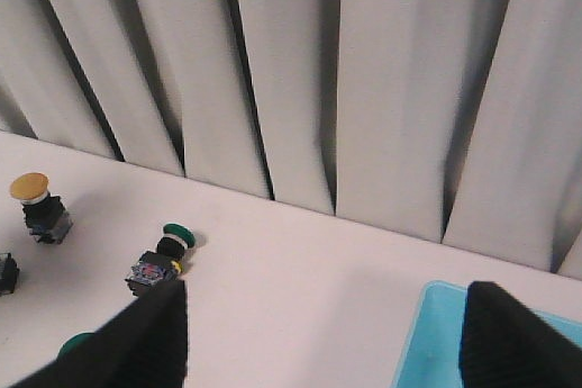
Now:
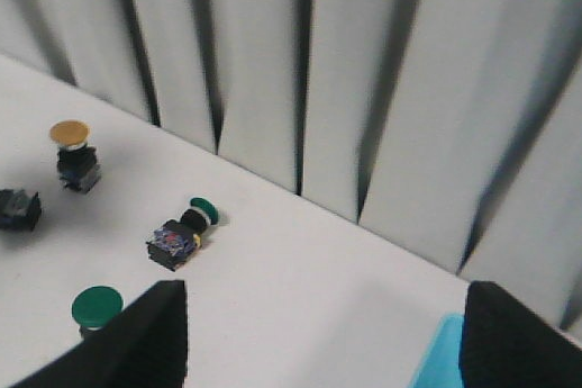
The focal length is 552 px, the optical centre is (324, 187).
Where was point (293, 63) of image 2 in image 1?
[234, 71]
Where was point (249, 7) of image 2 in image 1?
[177, 25]
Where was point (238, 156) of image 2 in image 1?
[206, 174]
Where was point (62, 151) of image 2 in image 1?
[26, 206]
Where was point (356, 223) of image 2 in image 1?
[333, 215]
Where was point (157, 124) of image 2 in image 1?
[121, 159]
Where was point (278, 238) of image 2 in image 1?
[259, 247]
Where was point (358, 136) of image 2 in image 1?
[314, 130]
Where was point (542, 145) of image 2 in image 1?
[487, 101]
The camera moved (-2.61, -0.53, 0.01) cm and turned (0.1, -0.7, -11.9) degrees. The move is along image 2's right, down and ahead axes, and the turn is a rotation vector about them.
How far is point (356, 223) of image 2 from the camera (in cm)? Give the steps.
Match in image 1: (333, 215)
Lens distortion: small
Without the rotation = (333, 215) rotated by (-0.1, 0.7, 11.9) degrees = (334, 218)
Parallax in x = 334 − 356 = -22 px
Pixels from centre = 334 − 324 = 10 px
Depth = (focal length × move right − pixels from centre × move ahead) ÷ parallax = (552 × (-2.61) − 10 × 0.01) ÷ (-22) = (-1440.72 − 0.1) ÷ (-22) = -1440.82 ÷ (-22) = 65.5 cm
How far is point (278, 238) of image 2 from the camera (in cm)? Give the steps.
Match in image 1: (259, 247)
Lens distortion: small
Without the rotation = (259, 247) rotated by (-0.1, 0.7, 11.9) degrees = (255, 234)
Parallax in x = 255 − 278 = -23 px
Pixels from centre = 255 − 324 = -69 px
Depth = (focal length × move right − pixels from centre × move ahead) ÷ parallax = (552 × (-2.61) − (-69) × 0.01) ÷ (-23) = (-1440.72 − (-0.69)) ÷ (-23) = -1440.03 ÷ (-23) = 62.6 cm
